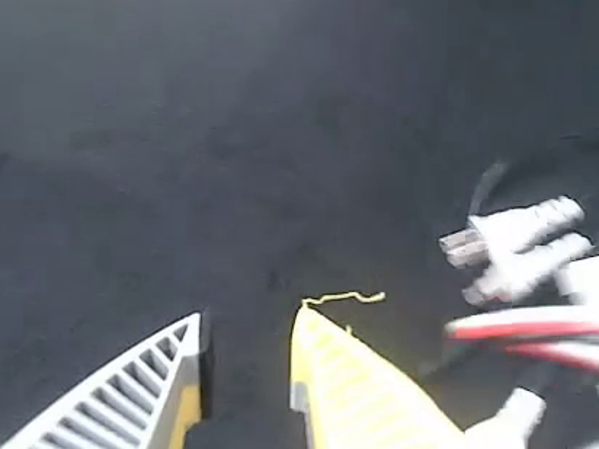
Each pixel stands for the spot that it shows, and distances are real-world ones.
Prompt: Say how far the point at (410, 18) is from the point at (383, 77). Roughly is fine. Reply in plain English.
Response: Straight-line distance, the point at (410, 18) to the point at (383, 77): 5 cm.

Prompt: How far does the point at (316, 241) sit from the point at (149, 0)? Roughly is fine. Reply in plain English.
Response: A string stretched from the point at (149, 0) to the point at (316, 241) would measure 21 cm.

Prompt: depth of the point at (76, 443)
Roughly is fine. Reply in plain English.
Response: The image puts the point at (76, 443) at a depth of 9 cm.

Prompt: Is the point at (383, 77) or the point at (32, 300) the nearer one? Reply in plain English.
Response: Of the point at (383, 77) and the point at (32, 300), the lower depth value goes to the point at (32, 300).

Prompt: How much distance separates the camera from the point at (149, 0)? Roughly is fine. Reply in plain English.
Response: Seen from the camera, the point at (149, 0) lies at a depth of 40 cm.

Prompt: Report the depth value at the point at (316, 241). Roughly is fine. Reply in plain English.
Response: From the lens, the point at (316, 241) is about 29 cm away.

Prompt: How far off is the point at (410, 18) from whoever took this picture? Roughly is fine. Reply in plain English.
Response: The image puts the point at (410, 18) at a depth of 37 cm.

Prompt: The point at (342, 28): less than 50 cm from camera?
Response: yes

